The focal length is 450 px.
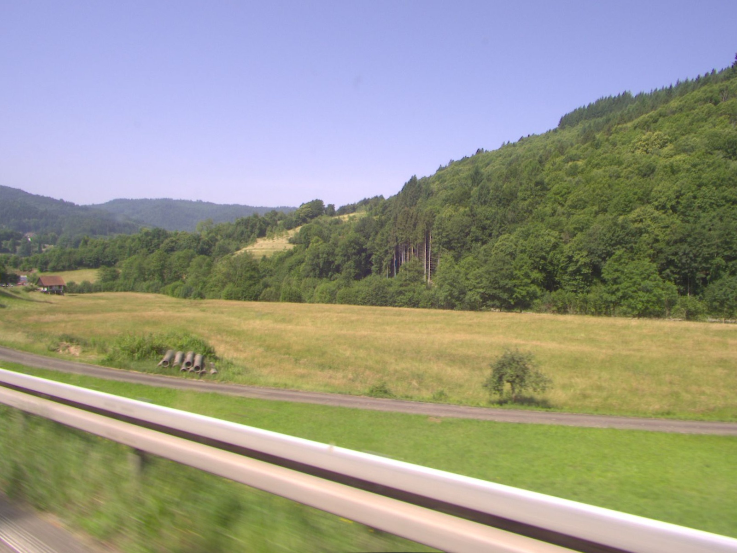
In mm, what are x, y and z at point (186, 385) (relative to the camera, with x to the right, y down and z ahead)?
(-14584, 8482, 37232)

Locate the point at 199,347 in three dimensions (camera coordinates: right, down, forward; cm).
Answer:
(-1664, 680, 4581)

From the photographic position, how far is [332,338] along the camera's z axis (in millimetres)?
65367

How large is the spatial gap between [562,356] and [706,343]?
30718 mm

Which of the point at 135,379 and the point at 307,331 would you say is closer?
the point at 135,379

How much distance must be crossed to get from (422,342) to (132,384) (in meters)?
34.4

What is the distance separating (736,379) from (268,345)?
54691 mm

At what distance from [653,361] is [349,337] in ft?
129

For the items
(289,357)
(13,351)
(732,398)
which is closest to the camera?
(732,398)

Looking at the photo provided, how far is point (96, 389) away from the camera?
33.4m

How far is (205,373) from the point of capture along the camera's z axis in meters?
40.2

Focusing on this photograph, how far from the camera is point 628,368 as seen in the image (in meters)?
46.2

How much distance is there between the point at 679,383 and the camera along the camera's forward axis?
137ft

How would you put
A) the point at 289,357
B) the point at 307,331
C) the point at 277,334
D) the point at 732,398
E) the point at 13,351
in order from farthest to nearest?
the point at 307,331 → the point at 277,334 → the point at 289,357 → the point at 13,351 → the point at 732,398

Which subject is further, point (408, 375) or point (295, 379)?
point (408, 375)

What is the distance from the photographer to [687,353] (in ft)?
177

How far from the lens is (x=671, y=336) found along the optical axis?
71.0m

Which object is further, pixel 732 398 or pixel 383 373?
pixel 383 373

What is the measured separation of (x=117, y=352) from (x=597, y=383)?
45.3m

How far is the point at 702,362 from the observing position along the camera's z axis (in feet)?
158

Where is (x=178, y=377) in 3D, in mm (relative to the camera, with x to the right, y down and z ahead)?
(-16136, 8315, 39693)

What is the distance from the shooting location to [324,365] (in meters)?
52.4

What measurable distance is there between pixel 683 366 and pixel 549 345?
52.8ft
